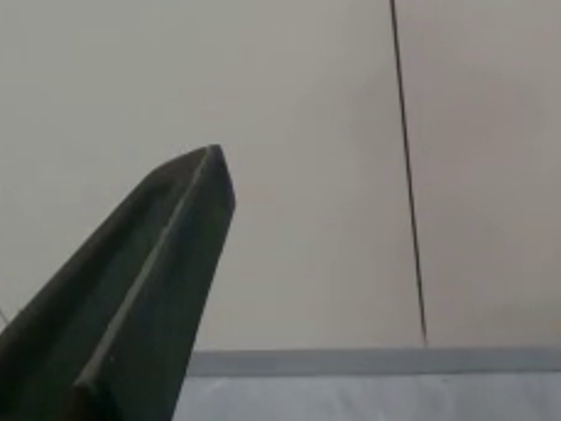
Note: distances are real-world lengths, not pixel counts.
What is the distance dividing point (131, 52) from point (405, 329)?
1.114 feet

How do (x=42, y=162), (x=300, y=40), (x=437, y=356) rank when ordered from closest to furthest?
1. (x=300, y=40)
2. (x=42, y=162)
3. (x=437, y=356)

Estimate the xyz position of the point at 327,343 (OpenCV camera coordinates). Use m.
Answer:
(0.046, 0.125, 0.763)

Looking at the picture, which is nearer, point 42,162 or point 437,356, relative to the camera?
point 42,162

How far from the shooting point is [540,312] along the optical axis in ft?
2.283

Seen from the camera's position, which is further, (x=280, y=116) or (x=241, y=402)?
(x=241, y=402)

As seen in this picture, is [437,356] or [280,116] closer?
[280,116]

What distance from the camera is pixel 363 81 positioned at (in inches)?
22.37

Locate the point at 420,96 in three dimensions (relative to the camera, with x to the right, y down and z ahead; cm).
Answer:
(10.0, -8.2, 56.7)

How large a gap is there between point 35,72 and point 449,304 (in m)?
0.377

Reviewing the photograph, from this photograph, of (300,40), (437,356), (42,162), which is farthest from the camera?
(437,356)

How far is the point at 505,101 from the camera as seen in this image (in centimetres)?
55.8

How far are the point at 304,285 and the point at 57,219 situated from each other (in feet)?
0.677

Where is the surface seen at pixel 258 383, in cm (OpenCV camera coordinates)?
(-1.9, 18.5, 89.2)

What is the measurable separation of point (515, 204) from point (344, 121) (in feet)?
0.505

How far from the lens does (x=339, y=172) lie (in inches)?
24.66

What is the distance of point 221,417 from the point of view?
0.870 metres

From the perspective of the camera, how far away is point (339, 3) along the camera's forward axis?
53.2cm

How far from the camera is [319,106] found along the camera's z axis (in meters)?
0.588

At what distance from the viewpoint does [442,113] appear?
0.574m

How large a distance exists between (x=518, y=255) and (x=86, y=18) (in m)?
0.373

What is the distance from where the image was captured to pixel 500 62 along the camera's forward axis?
1.764 ft

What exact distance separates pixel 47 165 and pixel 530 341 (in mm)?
437
